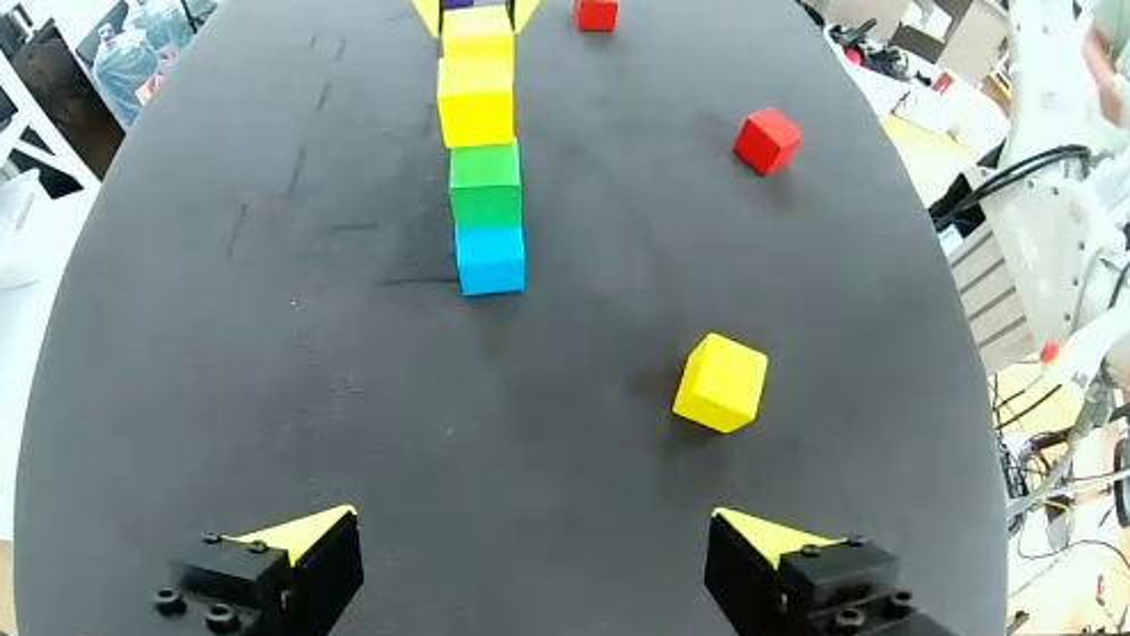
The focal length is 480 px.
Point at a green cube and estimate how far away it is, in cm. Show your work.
Position in the image: (481, 170)
Edge pixels: (449, 187), (520, 183)
Size in the image = sqrt((520 - 449)^2 + (187 - 183)^2) = 71 px
Real size ≈ 2.9 cm
Depth = focal length * real size / size in the image = 480 * 2.9 / 71 = 19.6 cm
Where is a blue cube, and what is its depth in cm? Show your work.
Position in the image: (488, 250)
Edge pixels: (458, 261), (525, 258)
Size in the image = sqrt((525 - 458)^2 + (261 - 258)^2) = 67 px
Real size ≈ 3.0 cm
Depth = focal length * real size / size in the image = 480 * 3.0 / 67 = 21.5 cm
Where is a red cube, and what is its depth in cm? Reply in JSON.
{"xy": [767, 145], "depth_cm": 25.8}
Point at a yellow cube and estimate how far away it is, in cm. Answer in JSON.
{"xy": [721, 387], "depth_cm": 19.2}
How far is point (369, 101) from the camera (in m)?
0.30
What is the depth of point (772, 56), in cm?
33.9
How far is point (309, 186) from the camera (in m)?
0.27
